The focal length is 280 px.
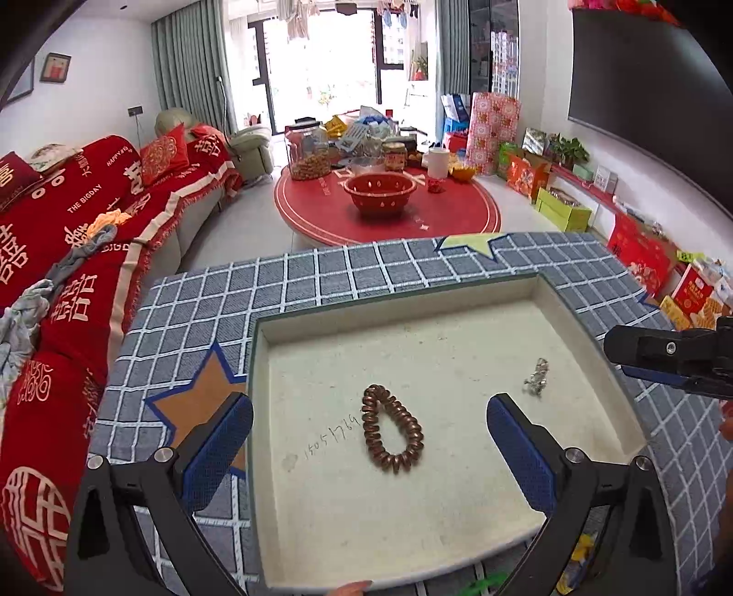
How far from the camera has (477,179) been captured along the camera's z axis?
2.071 meters

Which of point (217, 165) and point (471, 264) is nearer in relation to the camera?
point (471, 264)

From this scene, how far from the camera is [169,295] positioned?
0.318 m

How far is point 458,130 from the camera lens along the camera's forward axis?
2361 mm

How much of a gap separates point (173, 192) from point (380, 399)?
4.704 ft

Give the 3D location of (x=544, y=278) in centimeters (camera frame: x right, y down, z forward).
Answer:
(18.3, -3.7, 25.6)

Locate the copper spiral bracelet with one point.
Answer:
(392, 429)

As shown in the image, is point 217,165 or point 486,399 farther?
point 217,165

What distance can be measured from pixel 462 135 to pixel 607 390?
2670 mm

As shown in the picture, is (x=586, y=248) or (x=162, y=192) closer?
(x=586, y=248)

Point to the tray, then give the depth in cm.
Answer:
[541,286], 26.1 cm

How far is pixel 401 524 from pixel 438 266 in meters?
0.273

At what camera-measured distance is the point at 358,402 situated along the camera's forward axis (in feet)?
0.681

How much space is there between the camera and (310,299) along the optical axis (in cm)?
29.6

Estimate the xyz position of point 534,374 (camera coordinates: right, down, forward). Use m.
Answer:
(0.139, 0.051, 0.206)

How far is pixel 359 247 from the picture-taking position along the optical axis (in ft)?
1.186

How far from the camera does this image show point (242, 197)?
2.005m

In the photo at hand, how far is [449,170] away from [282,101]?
3.950 metres

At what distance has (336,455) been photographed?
179mm
